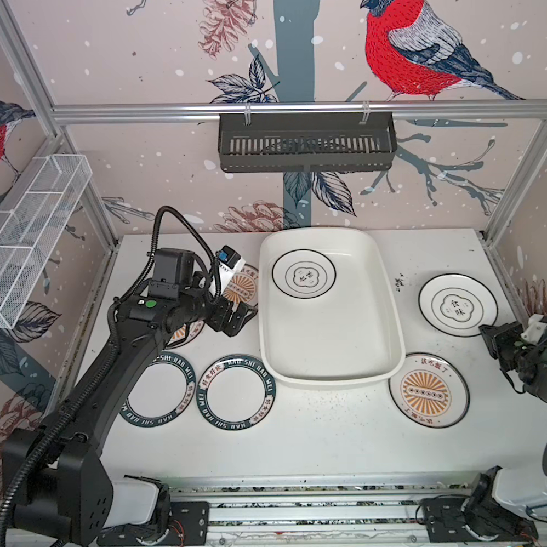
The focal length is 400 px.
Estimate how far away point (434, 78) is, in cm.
91.5
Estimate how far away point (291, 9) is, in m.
0.825
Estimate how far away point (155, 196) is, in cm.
116.9
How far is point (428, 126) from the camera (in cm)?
100.6
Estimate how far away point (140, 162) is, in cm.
107.7
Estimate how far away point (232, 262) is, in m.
0.711
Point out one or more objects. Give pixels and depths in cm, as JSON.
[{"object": "aluminium frame top bar", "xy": [499, 109], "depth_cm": 94.0}, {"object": "black hanging wire basket", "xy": [246, 143], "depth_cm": 95.6}]
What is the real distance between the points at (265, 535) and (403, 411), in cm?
37.3
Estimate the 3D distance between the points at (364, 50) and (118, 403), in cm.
84.7
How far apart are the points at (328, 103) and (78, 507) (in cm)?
90.6
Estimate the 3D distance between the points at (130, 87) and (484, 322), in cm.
99.2
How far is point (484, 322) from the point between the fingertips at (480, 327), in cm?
1.9
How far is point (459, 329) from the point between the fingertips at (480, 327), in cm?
5.0
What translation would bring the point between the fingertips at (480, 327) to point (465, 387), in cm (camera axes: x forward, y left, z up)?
-2.1, 4.5, -13.4
